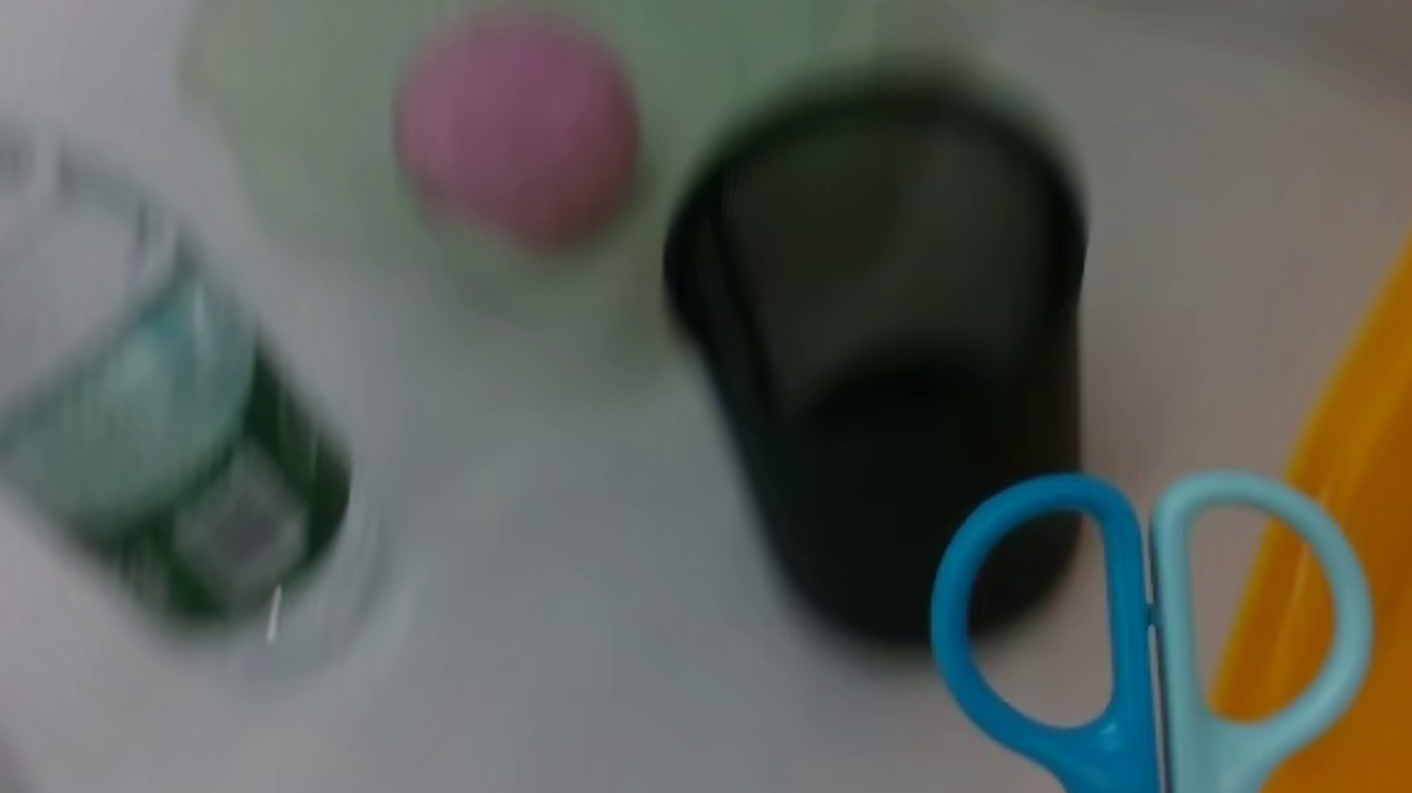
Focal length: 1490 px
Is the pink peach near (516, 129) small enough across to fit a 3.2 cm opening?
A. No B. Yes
A

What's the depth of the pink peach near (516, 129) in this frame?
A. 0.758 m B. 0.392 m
B

